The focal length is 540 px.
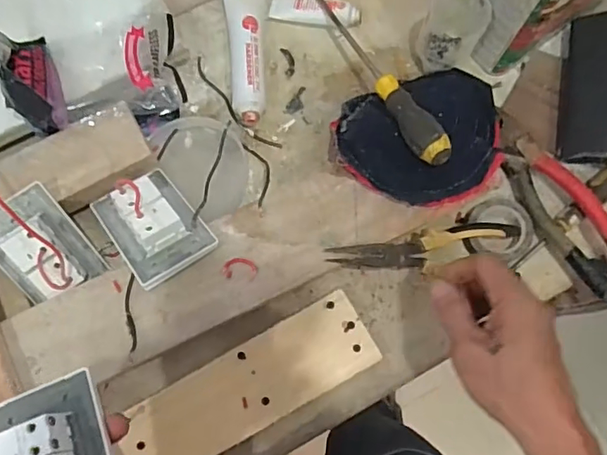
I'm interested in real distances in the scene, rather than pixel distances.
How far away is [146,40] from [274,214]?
216 millimetres

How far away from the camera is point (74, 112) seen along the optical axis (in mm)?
549

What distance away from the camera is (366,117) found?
21.75 inches

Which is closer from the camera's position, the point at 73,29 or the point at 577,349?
the point at 73,29

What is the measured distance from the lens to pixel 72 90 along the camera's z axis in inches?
21.81

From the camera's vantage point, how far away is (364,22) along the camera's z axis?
62.9 cm

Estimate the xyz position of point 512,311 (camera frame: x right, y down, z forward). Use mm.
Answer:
(143, 58, 373)

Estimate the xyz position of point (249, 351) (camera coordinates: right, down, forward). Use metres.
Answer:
(-0.052, 0.120, 0.511)

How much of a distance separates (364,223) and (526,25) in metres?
0.239

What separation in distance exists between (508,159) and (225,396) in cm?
37.0

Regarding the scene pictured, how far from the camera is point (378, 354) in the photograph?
513 mm

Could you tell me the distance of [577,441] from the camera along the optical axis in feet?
1.131

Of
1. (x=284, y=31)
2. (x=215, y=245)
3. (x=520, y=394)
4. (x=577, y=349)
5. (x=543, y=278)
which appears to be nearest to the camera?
(x=520, y=394)

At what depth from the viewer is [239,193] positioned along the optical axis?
0.547 m

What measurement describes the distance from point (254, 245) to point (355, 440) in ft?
1.155

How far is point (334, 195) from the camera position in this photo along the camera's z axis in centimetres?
52.0

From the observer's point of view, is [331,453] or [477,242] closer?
[477,242]

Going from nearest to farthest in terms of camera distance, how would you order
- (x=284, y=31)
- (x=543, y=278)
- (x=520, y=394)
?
1. (x=520, y=394)
2. (x=543, y=278)
3. (x=284, y=31)

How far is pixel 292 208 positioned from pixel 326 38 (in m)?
0.221

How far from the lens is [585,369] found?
1.443 meters

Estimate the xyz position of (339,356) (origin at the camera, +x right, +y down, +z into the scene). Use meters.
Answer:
(0.034, 0.123, 0.509)

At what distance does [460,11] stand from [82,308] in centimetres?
47.4

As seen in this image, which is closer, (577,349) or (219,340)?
(219,340)
